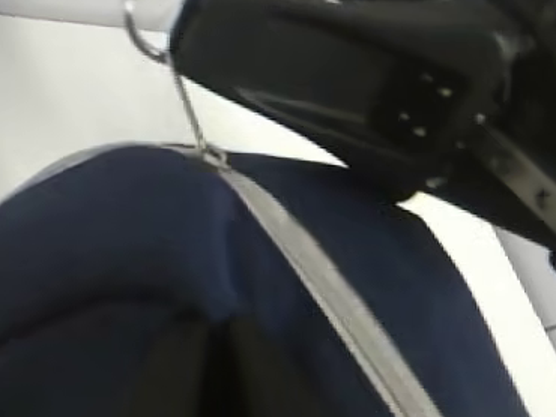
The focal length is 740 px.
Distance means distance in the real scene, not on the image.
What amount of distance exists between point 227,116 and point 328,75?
13.60 inches

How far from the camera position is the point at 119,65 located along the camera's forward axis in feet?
1.525

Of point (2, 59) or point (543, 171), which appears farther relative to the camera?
point (2, 59)

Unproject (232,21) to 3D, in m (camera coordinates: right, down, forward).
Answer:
(-0.011, -0.044, 0.172)

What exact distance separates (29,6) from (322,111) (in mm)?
302

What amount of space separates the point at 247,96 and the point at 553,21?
0.268 feet

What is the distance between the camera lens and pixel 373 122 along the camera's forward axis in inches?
7.67

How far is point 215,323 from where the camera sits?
114 millimetres

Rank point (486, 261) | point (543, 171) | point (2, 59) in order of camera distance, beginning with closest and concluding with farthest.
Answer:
point (543, 171), point (2, 59), point (486, 261)

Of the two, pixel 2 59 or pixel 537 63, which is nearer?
pixel 537 63

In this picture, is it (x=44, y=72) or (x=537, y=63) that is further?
(x=44, y=72)

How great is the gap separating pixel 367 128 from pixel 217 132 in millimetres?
321

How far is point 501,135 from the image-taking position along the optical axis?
0.629 feet

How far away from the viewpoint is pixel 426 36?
0.181 metres

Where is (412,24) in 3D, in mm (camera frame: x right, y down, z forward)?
(32, -44, 180)

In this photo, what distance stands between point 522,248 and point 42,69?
54.7cm

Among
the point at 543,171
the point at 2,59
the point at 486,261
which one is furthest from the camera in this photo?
the point at 486,261

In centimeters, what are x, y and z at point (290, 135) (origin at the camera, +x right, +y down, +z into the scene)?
(1.0, -5.7, 57.7)

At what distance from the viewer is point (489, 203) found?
0.653 ft

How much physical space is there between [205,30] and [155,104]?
0.310 meters

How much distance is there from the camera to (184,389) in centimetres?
9.1

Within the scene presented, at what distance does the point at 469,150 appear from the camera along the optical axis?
0.196 meters

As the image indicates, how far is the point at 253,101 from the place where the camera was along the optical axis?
183 millimetres
